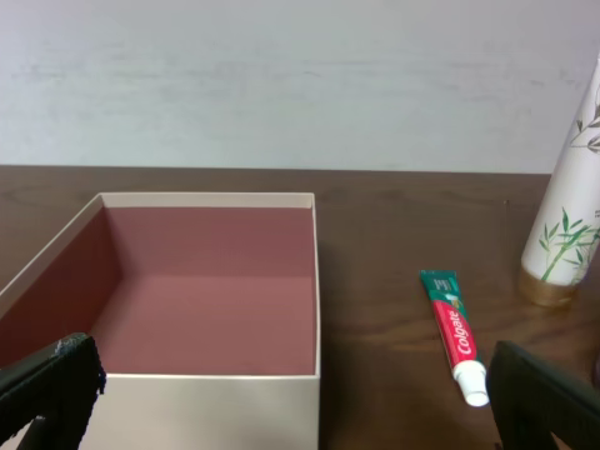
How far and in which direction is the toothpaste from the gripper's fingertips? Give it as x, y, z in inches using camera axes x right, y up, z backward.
[4.9, -1.9, -8.3]

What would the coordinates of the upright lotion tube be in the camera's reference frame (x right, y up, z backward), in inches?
[8.7, 1.4, -11.4]

